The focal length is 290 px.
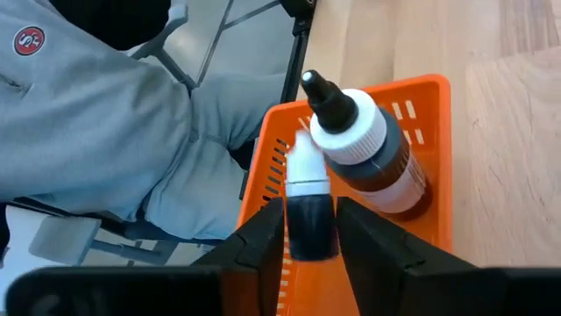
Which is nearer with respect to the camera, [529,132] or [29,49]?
[529,132]

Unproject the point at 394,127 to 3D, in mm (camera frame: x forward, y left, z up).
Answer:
(115, -46, 13)

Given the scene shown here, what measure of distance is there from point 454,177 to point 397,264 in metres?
0.133

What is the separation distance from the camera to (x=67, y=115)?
513 mm

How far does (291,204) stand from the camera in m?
0.096

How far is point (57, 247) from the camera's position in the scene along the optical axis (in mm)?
609

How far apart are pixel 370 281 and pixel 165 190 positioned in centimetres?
66.4

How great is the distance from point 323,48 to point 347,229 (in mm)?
236

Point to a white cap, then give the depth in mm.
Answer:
[306,165], 97 mm

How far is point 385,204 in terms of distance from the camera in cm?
14.0

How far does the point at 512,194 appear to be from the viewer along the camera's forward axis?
0.148 meters

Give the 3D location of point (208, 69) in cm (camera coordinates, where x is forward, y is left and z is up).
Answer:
(226.2, 58.6, 72.3)

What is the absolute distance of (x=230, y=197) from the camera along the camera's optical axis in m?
0.648

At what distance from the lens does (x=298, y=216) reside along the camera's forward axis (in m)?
0.094

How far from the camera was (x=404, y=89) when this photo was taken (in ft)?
0.483

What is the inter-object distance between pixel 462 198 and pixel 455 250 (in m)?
0.030

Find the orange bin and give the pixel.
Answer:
[437, 175]

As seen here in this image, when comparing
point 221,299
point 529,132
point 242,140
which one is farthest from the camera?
point 242,140

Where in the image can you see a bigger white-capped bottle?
(368, 158)

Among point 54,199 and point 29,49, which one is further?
point 54,199
